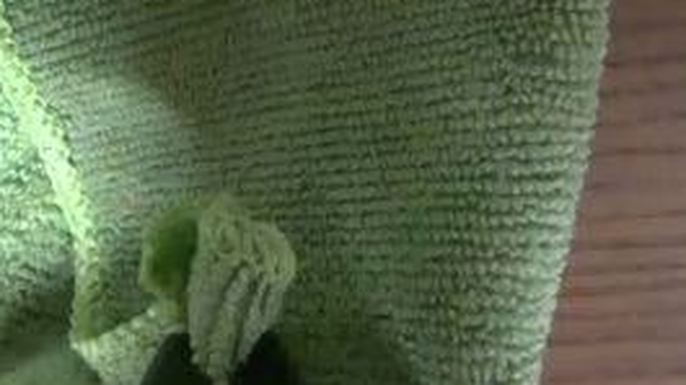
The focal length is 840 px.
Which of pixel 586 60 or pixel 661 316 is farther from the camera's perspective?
pixel 661 316

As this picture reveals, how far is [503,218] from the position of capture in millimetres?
105

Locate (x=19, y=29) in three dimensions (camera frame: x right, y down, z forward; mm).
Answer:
(-42, -21, 104)

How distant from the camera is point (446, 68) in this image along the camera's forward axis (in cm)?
10.6

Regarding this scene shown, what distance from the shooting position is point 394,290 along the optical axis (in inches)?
4.22

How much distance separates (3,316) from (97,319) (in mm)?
16

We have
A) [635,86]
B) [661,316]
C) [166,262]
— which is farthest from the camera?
[661,316]

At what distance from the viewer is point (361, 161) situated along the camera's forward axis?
10.8 centimetres

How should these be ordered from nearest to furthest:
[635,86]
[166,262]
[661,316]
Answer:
[166,262] < [635,86] < [661,316]

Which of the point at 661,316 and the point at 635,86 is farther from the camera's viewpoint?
the point at 661,316

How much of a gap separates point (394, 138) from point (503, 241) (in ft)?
0.058

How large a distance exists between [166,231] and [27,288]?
32 mm

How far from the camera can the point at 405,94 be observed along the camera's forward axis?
0.107 meters

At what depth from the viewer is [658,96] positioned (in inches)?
5.60

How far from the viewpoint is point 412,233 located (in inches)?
4.23

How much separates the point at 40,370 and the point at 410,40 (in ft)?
0.232

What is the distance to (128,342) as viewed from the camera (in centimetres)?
10.9

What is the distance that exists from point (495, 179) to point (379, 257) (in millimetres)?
17

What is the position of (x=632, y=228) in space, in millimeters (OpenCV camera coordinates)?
(48, 5, 152)

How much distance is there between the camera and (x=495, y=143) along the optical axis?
0.344ft

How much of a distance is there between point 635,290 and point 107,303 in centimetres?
9.2

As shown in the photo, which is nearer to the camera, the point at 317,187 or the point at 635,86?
the point at 317,187

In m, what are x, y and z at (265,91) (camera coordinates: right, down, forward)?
(-0.010, -0.013, 0.108)
